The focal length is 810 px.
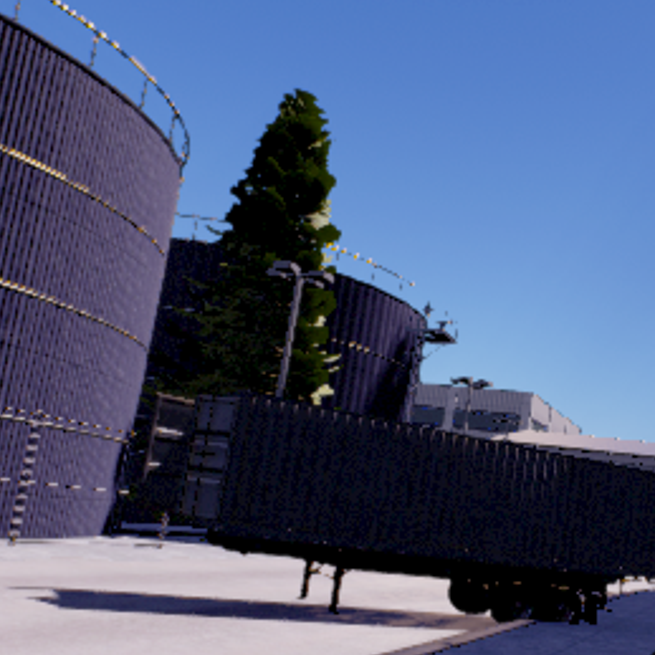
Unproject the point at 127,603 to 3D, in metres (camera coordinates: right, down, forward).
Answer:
(-3.21, 4.66, 13.99)

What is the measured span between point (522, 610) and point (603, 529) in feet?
8.68

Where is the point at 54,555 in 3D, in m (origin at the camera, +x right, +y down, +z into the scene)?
(-6.12, 5.40, 19.94)

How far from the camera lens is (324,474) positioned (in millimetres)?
14622

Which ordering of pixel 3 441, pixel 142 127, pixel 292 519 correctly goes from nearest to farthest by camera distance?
pixel 292 519, pixel 3 441, pixel 142 127

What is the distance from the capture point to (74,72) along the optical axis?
23472mm

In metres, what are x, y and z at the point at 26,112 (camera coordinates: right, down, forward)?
(-6.98, -5.01, 22.42)

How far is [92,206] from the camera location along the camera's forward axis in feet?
78.7

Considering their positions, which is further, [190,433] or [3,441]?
[3,441]

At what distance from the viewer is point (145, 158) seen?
26.0 m

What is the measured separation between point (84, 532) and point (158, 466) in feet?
33.6

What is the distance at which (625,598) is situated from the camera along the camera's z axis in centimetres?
2454

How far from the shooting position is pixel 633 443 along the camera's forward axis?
66.2m

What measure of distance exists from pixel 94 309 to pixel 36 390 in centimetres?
291

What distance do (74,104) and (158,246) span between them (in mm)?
5340

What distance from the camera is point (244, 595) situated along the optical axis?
1660 cm

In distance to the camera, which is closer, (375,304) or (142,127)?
(142,127)

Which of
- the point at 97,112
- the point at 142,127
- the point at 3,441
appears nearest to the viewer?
the point at 3,441

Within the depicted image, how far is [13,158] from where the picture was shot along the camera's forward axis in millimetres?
22125

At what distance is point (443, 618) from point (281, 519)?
4.72 m

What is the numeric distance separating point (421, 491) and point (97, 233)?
1308 cm

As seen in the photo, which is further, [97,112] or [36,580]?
[97,112]

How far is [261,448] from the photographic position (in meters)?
14.3
